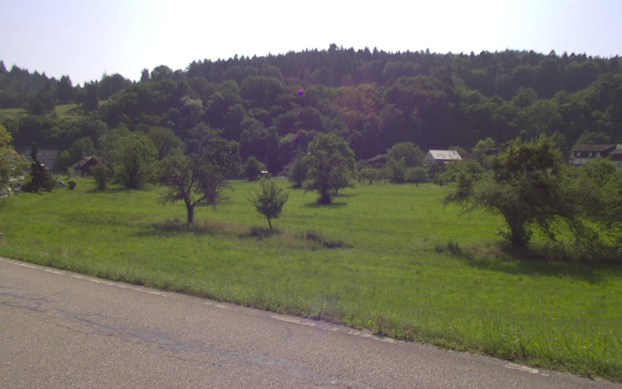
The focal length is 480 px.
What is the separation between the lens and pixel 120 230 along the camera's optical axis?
145ft

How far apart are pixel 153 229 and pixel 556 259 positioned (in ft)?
106

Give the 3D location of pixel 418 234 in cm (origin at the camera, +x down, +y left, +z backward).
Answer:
(344, -962, -4396)

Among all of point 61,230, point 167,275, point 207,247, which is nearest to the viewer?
point 167,275

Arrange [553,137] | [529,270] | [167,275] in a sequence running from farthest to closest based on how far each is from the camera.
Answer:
1. [553,137]
2. [529,270]
3. [167,275]

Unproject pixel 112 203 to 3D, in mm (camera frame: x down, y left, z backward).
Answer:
(1262, 28953, -68672)

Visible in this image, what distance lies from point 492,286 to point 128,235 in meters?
29.0

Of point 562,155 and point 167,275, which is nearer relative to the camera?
point 167,275

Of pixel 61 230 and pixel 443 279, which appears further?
pixel 61 230

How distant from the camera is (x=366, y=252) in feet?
113

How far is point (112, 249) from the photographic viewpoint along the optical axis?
3321 cm

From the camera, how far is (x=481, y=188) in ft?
108

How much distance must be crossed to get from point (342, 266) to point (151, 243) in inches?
620

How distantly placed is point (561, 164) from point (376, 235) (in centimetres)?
1552

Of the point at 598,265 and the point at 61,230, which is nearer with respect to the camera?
the point at 598,265

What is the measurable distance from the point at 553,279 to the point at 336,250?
13.9m

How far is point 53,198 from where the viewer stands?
7535cm

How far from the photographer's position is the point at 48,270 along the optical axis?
34.6ft

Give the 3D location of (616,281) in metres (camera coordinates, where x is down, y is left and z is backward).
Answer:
(4.45, -16.08, -26.46)

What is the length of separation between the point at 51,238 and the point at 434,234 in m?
32.1

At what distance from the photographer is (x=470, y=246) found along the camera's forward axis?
36952 mm

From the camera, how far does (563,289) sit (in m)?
23.7

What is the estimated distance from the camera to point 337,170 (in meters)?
72.7
